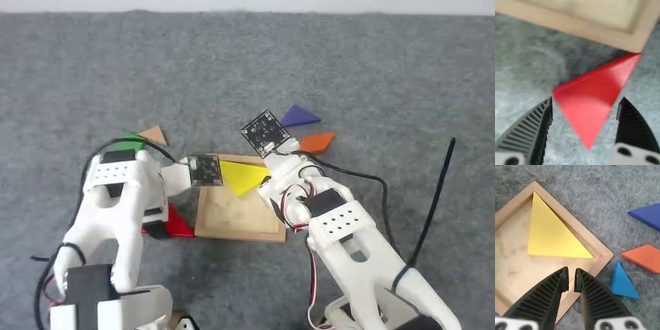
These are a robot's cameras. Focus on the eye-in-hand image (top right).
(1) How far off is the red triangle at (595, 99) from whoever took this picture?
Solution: About 121mm
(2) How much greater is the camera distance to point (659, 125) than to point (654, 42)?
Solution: About 30mm
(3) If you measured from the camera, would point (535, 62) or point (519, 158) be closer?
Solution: Point (519, 158)
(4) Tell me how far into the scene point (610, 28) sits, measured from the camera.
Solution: About 102mm
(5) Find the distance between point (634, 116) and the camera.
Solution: About 102mm
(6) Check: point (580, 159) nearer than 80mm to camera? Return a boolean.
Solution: False
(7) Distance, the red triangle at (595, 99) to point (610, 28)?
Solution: About 53mm
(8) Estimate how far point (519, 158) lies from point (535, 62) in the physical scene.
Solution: About 70mm
